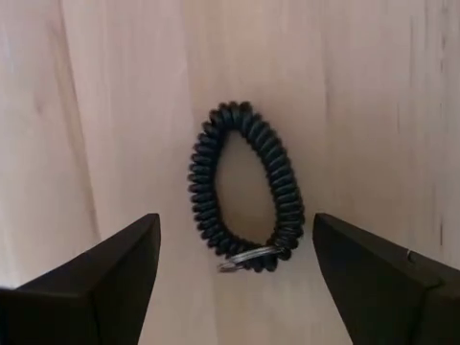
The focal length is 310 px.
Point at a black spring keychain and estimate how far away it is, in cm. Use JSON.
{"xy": [249, 255], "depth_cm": 10.9}
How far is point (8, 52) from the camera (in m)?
0.12
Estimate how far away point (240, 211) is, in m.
0.12
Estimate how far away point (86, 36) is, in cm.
11.6
